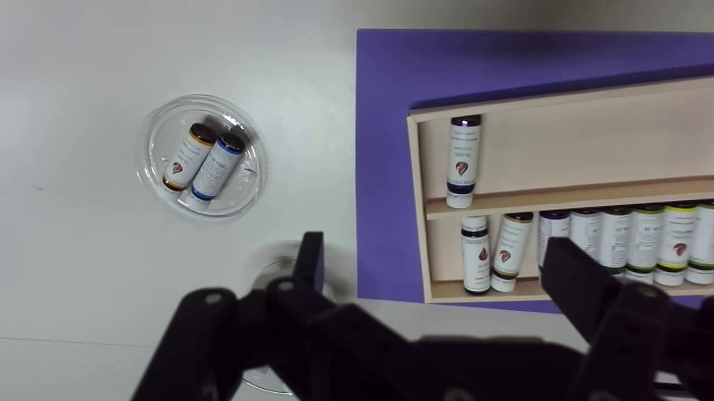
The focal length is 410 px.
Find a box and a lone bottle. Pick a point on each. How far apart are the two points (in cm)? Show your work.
Box: pixel (591, 145), depth ≈ 33.8 cm
Lone bottle: pixel (463, 153), depth ≈ 32.9 cm
Offset in the image plane ≈ 10.9 cm
Depth offset = 33.8 - 32.9 = 0.9 cm
Total distance = √(offset in the image plane² + depth offset²) = √(10.9² + 0.9²) = 10.9 cm
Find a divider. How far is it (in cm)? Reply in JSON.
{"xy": [558, 196], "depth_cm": 34.7}
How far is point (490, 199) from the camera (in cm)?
35.9
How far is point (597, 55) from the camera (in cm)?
31.5
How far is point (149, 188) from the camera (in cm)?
40.6
